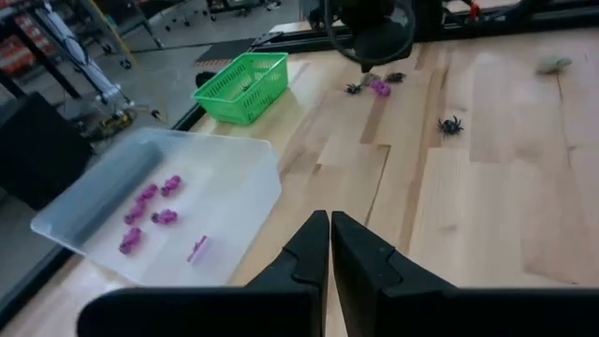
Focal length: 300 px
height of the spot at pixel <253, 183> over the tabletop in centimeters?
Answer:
5.3
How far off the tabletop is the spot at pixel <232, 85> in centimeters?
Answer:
2.3
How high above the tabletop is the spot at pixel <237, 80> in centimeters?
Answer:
2.4
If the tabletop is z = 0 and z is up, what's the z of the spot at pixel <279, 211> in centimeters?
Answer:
0.0
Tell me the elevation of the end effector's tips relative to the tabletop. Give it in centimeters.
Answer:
17.3
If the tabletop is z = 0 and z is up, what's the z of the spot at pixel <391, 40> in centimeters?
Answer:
10.9
